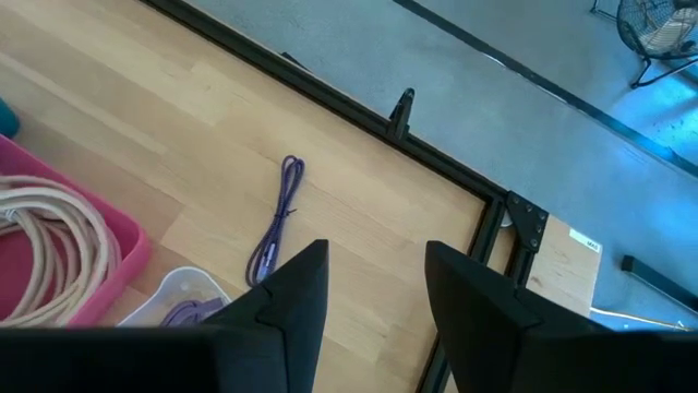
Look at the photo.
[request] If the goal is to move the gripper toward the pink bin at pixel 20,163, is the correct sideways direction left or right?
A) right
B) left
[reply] B
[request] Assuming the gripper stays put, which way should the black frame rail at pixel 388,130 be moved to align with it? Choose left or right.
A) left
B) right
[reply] A
